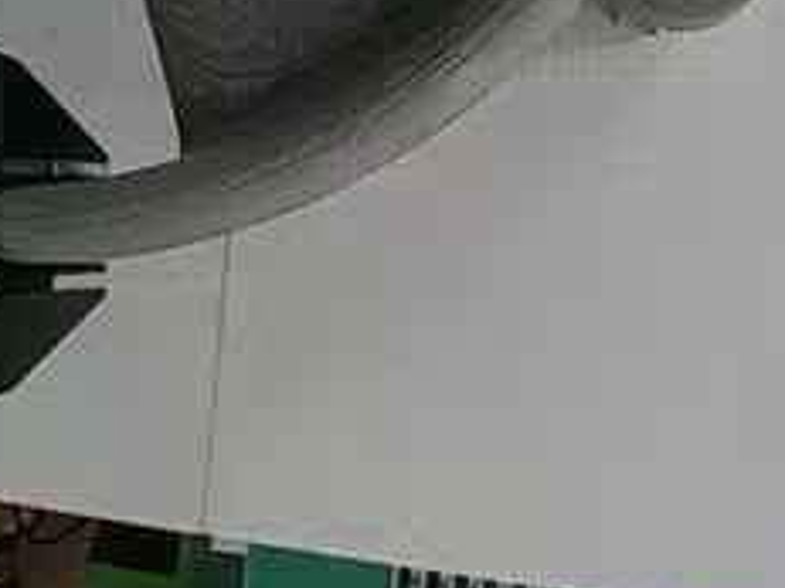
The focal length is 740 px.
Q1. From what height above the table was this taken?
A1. 35.8 centimetres.

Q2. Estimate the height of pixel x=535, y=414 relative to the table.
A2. 0.0 centimetres.

